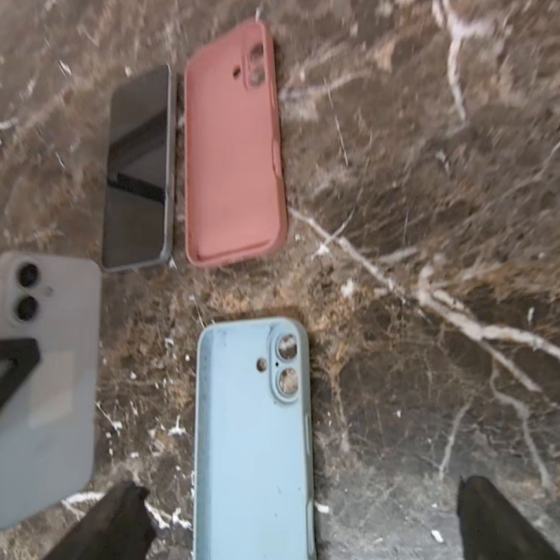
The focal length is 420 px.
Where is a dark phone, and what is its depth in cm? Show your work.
Pixel: (139, 211)
Edges: (136, 267), (144, 73)
Size in the image = sqrt((144 - 136)^2 + (267 - 73)^2) = 194 px
Real size: about 14.7 cm
Distance from the camera = focal length * real size / size in the image = 420 * 14.7 / 194 = 31.8 cm
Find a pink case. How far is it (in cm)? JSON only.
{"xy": [236, 221], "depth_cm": 27.3}
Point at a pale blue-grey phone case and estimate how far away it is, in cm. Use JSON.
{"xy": [253, 540], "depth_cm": 22.8}
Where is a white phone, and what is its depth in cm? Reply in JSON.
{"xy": [38, 443], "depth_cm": 25.6}
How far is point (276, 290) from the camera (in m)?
0.251
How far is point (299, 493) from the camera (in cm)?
21.9
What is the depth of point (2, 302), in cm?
23.6
